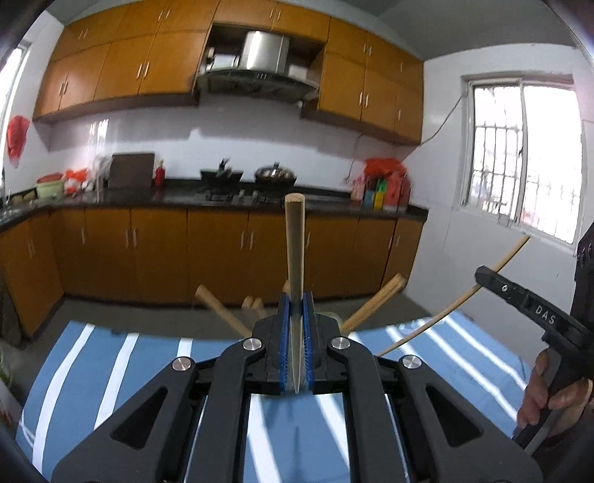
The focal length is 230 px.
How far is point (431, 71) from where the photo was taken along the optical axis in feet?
4.94

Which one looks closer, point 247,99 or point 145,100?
point 145,100

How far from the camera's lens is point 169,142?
4.975 ft

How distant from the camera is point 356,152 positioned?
206.5 centimetres

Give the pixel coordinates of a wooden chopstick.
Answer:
(295, 241)

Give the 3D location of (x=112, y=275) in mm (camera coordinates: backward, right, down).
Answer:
(-1165, -1241, 233)

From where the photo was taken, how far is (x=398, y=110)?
5.462 feet

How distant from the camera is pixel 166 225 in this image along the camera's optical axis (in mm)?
1212

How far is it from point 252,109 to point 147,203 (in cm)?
113.8

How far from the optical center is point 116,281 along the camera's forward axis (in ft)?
3.90

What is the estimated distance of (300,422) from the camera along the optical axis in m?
0.29

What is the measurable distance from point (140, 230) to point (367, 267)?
66.17 inches

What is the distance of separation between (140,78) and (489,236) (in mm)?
2718

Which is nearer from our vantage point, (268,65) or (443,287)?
(268,65)

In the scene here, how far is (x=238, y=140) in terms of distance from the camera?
1701mm

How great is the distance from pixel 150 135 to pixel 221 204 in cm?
99.4

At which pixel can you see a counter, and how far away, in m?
[148, 237], 1.192 m

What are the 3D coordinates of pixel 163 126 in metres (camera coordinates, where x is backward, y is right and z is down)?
(-1.458, -1.077, -0.924)
